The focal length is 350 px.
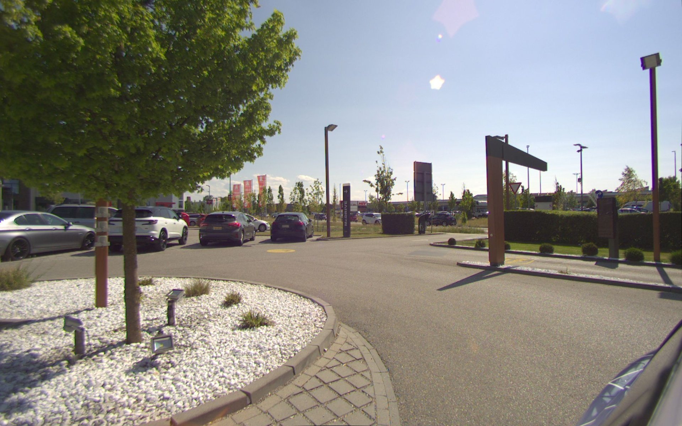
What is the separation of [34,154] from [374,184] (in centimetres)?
2374

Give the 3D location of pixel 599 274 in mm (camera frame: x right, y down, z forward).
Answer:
(5676, 1356, 7596)

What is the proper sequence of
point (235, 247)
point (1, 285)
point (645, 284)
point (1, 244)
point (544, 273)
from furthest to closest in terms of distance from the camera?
point (235, 247), point (1, 244), point (544, 273), point (645, 284), point (1, 285)

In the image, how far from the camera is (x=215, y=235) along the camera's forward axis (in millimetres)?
14594

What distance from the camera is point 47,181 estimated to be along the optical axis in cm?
276

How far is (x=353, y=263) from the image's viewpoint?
9663mm

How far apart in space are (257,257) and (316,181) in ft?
72.5

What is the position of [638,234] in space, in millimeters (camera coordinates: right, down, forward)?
(12304, 984, 14383)

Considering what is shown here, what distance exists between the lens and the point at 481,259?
10951 millimetres

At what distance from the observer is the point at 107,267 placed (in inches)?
357

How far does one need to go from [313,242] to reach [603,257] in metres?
11.1

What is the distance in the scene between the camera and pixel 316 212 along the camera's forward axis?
32.7 m

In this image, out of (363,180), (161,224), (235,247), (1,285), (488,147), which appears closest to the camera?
(1,285)

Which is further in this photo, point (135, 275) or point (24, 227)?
point (24, 227)

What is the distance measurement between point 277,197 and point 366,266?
5686 cm

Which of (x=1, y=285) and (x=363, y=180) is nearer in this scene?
(x=1, y=285)

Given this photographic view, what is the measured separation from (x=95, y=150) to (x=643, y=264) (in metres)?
13.0

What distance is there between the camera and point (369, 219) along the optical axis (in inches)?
1737

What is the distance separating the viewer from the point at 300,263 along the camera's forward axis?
385 inches

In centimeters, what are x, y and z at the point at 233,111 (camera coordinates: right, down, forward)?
(-113, -103, 386)

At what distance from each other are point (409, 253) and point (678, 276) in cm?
691

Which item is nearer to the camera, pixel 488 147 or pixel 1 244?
pixel 488 147

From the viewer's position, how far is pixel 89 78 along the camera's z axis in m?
2.27
